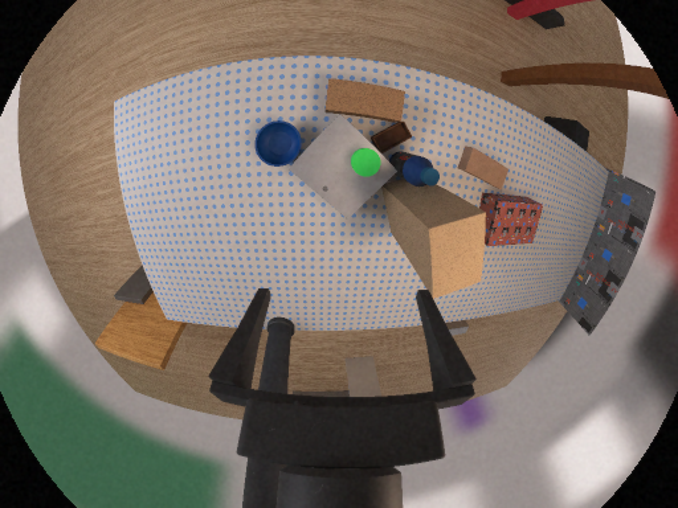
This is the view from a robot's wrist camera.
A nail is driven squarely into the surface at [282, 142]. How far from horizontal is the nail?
89 degrees

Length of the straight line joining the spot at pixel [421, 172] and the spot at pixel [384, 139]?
156 mm

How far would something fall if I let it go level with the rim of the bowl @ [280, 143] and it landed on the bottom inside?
29 mm

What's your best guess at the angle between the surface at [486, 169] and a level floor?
1 degree

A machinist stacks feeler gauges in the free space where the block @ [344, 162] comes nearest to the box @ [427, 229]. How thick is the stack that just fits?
20 mm

